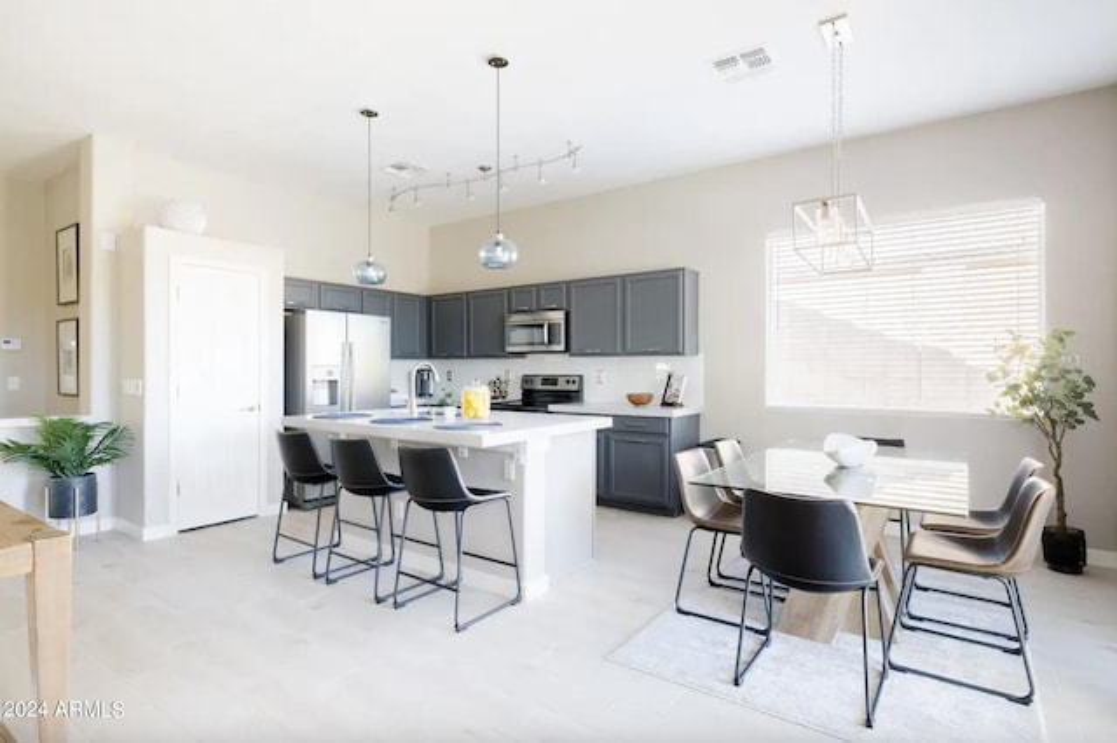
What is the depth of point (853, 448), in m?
2.926
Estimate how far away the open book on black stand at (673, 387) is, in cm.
539.8
